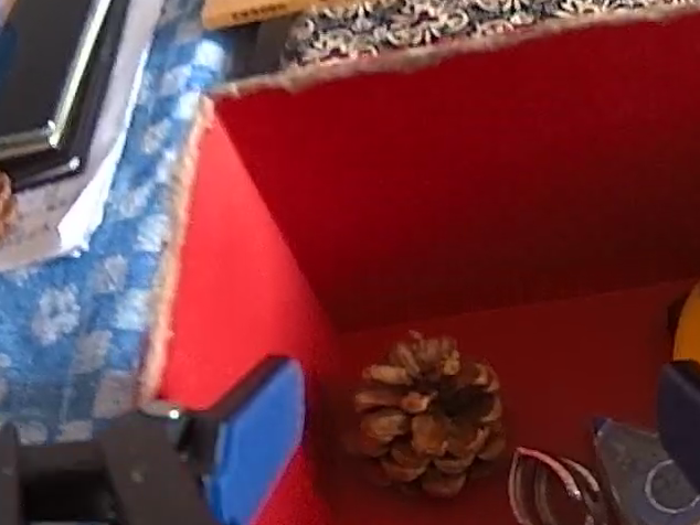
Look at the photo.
1. Were the pine cone swapped with the shiny foil packet at (622, 505), would the pine cone move toward the right side of the frame?
Yes
2. After rotating this photo by 180 degrees, is the shiny foil packet at (622, 505) to the left or right of the pine cone?
Left
